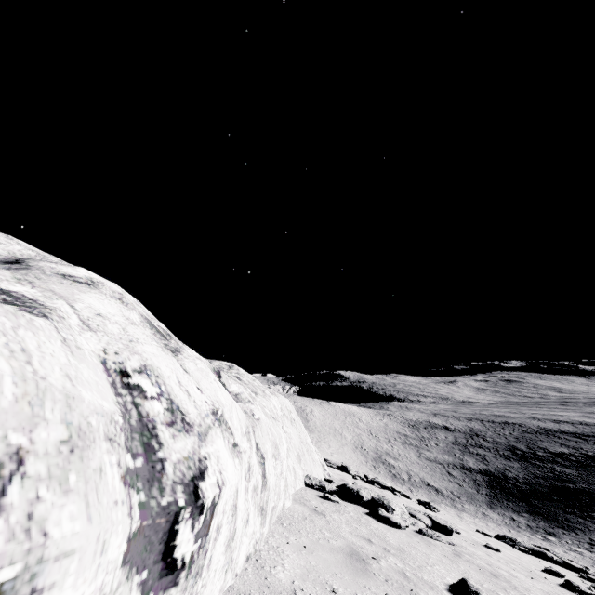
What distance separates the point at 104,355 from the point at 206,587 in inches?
91.1

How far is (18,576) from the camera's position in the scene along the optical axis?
1330 mm

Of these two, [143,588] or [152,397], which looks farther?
[152,397]

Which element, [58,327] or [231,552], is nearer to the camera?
[58,327]

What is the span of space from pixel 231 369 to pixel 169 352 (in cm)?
621

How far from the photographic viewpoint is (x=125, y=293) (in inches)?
190

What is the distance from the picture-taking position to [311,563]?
170 inches

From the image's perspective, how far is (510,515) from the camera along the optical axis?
4509 centimetres

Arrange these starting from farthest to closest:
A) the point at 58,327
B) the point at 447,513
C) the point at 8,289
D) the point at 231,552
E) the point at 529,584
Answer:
the point at 447,513, the point at 529,584, the point at 231,552, the point at 8,289, the point at 58,327

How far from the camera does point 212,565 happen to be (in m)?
2.79

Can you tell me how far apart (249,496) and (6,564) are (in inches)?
117

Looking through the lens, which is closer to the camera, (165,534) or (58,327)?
(165,534)

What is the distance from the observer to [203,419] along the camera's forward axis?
123 inches

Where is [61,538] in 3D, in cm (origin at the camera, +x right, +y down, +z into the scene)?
(-120, 123, 152)

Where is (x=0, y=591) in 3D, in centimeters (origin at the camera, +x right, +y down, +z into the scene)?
(-126, 125, 127)

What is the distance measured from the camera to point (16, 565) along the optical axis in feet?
4.36

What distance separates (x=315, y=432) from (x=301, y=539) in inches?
2603

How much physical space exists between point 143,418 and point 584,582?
15254mm

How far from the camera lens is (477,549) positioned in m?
9.03

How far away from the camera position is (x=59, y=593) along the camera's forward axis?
4.83 ft

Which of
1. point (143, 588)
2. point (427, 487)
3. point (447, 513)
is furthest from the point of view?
point (427, 487)

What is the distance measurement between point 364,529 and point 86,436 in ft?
24.3

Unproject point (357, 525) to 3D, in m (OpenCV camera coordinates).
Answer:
(1.43, 5.45, 7.10)
